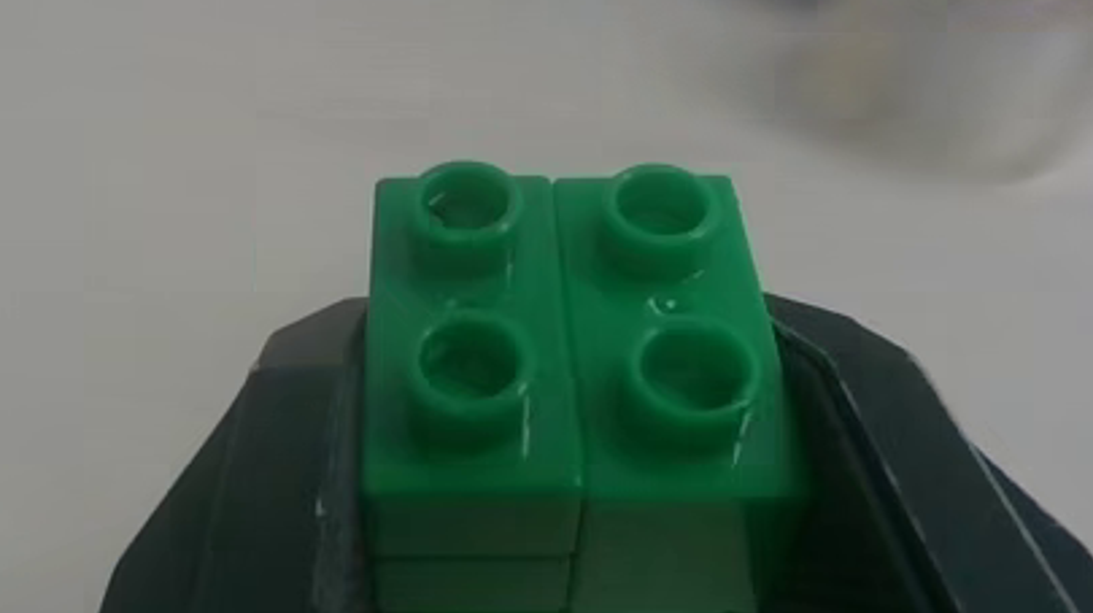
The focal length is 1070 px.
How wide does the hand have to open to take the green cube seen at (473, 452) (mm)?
15mm.
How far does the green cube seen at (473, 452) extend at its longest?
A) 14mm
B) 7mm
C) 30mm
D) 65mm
C
